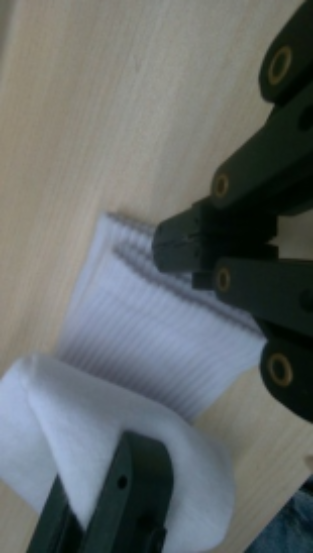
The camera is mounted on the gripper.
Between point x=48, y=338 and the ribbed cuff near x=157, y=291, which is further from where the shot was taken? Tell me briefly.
Probably point x=48, y=338.
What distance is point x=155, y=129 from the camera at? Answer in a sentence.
It's about 11.3 cm away.
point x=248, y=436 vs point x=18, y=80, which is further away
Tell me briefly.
Looks like point x=248, y=436.
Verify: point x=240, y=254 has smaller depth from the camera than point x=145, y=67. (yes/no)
Yes
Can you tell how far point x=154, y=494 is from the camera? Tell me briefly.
Looks like 9.1 cm.
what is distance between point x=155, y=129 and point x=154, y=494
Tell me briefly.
roughly 13.1 cm
